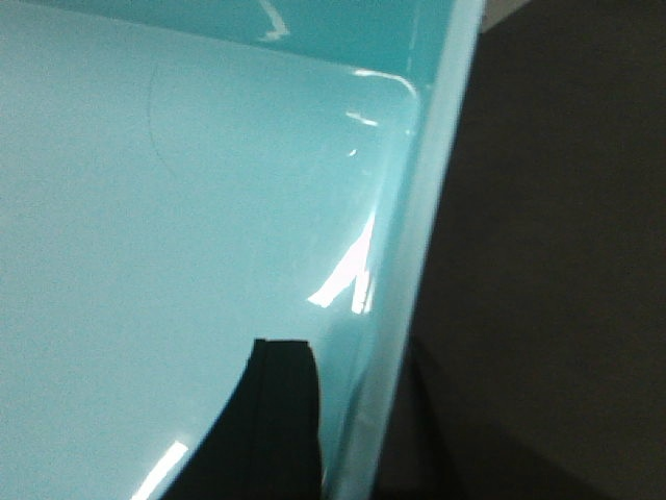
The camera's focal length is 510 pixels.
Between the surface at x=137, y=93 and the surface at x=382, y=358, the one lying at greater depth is the surface at x=137, y=93.
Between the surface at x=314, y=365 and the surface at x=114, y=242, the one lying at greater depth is the surface at x=114, y=242.
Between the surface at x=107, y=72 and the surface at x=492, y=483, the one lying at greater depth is the surface at x=107, y=72.
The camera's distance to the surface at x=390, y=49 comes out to 17.7 cm.
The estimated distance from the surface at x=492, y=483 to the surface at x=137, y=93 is 17.8 cm.
